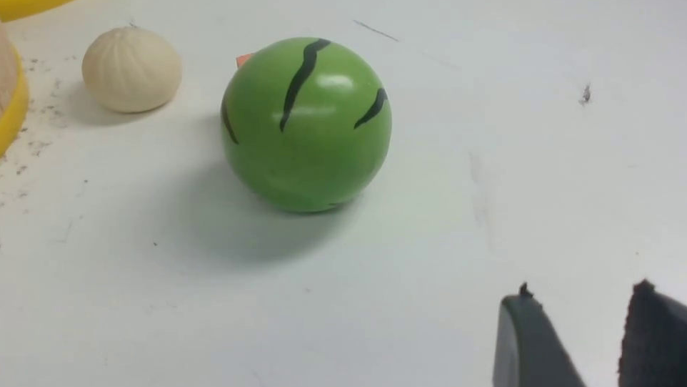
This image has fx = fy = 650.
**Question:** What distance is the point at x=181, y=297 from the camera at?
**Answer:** 10.5 inches

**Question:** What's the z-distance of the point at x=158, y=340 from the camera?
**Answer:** 9.9 inches

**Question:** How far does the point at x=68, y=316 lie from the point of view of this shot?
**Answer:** 10.3 inches

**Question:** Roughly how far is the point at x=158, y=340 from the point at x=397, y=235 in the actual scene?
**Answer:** 4.3 inches

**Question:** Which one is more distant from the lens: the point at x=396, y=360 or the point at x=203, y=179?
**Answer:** the point at x=203, y=179

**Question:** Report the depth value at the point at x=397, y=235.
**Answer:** 11.3 inches

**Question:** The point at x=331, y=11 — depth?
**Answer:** 17.1 inches

